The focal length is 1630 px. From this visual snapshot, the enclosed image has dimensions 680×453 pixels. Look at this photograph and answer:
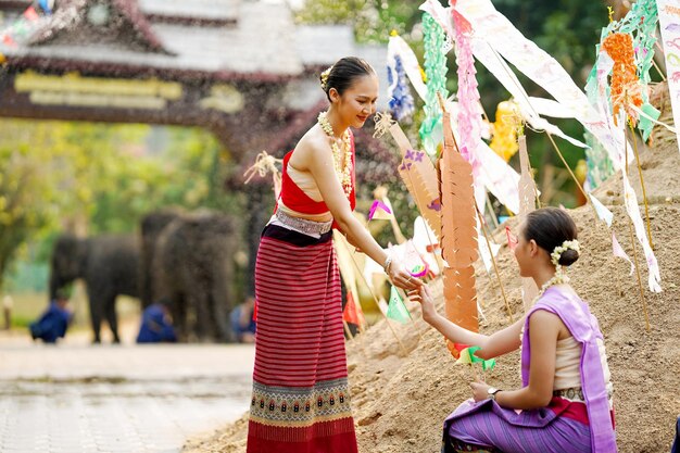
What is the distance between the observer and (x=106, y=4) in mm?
20009

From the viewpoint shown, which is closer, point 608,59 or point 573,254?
point 573,254

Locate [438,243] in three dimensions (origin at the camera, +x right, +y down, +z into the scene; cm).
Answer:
(45, 8, 739)

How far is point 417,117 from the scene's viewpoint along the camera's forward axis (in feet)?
48.1

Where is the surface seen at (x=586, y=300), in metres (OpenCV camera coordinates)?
(1.00, 0.30, 6.60)

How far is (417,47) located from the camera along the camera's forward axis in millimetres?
19689

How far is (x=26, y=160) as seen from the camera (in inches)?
1442

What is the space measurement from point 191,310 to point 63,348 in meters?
4.85

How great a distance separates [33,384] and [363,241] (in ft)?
26.9

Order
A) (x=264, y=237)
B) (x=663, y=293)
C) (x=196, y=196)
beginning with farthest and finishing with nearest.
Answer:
(x=196, y=196) → (x=663, y=293) → (x=264, y=237)

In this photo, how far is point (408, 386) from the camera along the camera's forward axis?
671 cm

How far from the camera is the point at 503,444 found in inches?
182

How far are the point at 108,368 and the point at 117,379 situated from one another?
6.64ft

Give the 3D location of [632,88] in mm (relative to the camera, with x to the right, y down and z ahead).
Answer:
(1117, -526, 6214)

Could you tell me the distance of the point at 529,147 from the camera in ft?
77.7

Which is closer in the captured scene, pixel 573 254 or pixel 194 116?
pixel 573 254

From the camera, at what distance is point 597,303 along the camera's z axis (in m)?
6.53

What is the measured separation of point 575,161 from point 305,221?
17.1 metres

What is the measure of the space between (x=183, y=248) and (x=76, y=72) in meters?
7.43

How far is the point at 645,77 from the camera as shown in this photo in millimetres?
6681

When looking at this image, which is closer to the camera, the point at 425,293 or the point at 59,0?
the point at 425,293

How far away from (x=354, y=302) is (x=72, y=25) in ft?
38.9

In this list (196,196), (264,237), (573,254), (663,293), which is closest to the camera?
(573,254)
